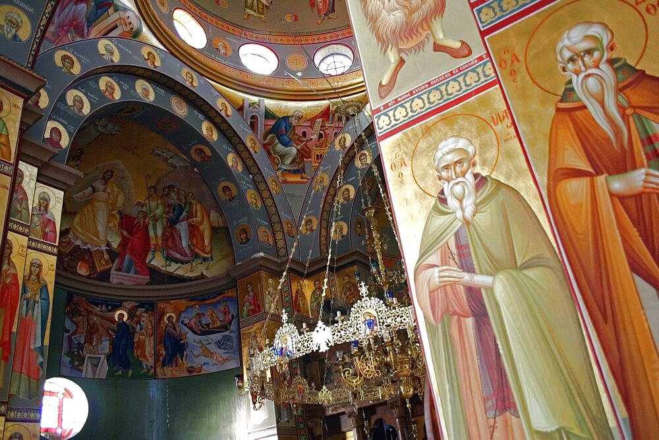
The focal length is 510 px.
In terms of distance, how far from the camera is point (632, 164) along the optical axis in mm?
3822

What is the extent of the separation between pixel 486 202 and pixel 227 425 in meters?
9.14

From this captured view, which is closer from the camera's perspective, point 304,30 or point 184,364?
point 184,364

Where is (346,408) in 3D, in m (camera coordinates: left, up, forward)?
(-0.37, -3.95, 10.76)

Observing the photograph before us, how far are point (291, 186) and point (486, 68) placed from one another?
9.39 metres

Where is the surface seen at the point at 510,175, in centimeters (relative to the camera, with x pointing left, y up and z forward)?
(-155, 38, 438)

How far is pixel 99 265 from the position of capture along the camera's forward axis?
38.7 feet

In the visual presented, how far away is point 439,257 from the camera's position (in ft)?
15.0

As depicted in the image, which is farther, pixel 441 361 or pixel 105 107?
pixel 105 107

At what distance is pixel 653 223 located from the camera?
367 centimetres

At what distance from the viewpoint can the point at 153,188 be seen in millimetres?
13109

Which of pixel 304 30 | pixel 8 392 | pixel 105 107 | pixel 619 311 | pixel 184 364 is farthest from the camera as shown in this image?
pixel 304 30

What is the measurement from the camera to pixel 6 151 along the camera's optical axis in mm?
6691

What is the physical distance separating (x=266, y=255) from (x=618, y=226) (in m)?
9.24

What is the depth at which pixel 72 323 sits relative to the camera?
10883 millimetres

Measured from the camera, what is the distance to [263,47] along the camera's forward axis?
47.6 ft

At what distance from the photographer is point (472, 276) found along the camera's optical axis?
4.36 meters

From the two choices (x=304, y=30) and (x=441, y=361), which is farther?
(x=304, y=30)

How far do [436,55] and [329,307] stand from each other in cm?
881

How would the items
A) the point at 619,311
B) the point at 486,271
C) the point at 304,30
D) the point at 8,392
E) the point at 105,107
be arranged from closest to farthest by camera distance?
the point at 619,311 → the point at 486,271 → the point at 8,392 → the point at 105,107 → the point at 304,30

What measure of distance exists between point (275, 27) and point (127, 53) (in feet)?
17.2

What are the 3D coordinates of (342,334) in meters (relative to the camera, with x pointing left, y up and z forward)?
(-0.18, -1.61, 7.16)

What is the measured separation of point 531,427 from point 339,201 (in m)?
10.2
